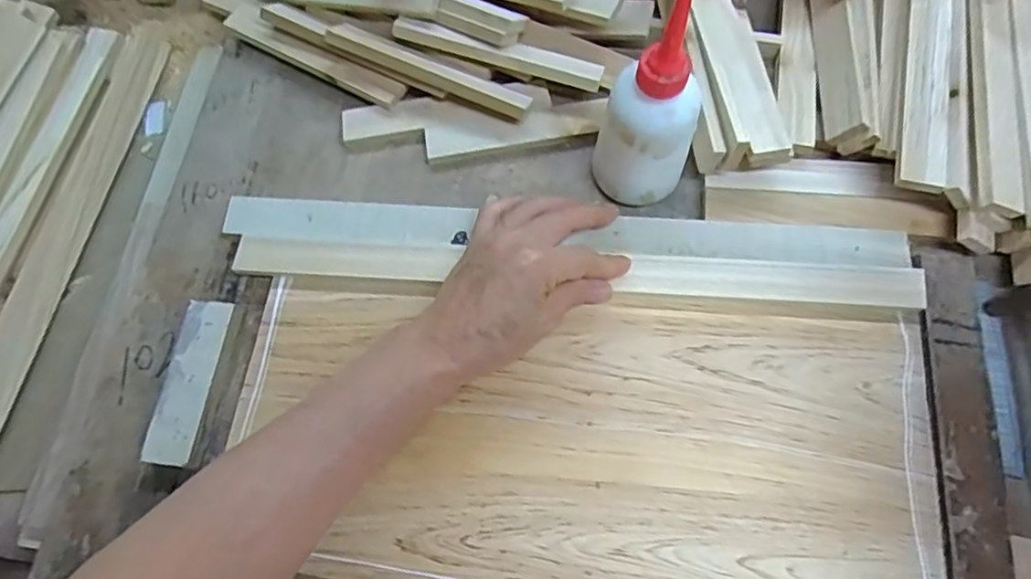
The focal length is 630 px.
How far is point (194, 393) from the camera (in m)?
0.396
